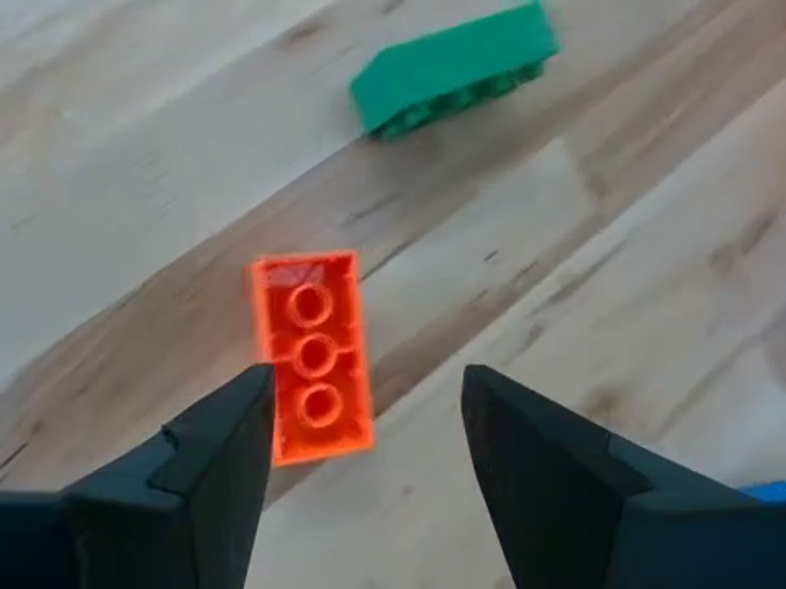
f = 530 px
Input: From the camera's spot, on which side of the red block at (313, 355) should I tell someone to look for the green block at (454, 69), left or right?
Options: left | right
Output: right
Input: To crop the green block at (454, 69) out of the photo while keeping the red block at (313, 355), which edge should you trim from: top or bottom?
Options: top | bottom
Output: top
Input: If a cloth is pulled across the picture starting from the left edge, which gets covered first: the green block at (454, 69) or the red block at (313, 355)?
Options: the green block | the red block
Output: the red block
